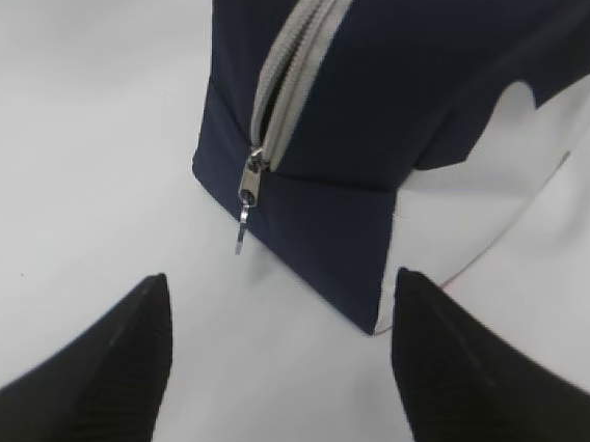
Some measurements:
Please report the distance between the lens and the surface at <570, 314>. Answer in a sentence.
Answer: The surface at <570, 314> appears at a camera distance of 278 millimeters.
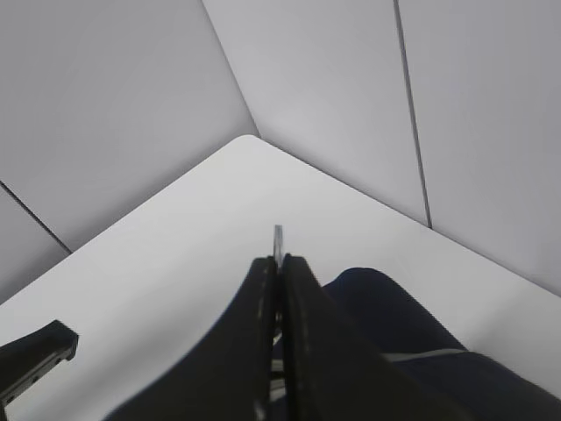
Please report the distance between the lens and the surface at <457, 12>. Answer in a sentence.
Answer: The surface at <457, 12> appears at a camera distance of 294 millimeters.
